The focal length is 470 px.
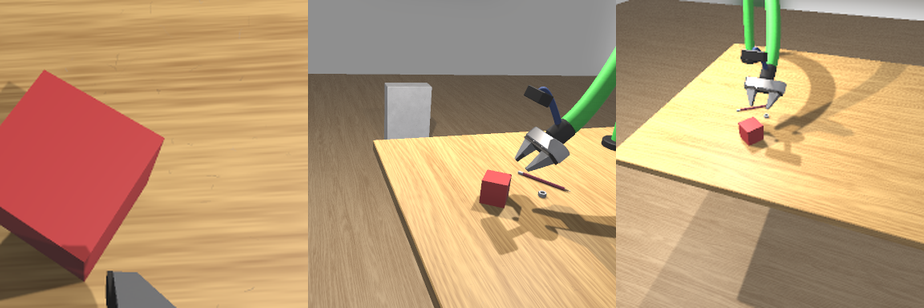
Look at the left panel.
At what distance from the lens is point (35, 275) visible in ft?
0.635

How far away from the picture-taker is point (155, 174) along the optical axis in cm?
21.8

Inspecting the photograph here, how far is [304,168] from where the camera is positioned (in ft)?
0.753

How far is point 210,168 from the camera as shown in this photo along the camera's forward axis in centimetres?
22.3

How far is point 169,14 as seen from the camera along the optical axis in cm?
25.3

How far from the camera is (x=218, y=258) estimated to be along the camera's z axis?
8.19 inches

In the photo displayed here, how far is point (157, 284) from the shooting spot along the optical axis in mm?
200

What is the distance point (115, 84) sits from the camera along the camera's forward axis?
23.3cm

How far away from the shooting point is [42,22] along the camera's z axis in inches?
9.51

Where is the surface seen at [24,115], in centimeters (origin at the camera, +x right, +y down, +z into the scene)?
(-4.6, -1.4, 16.4)
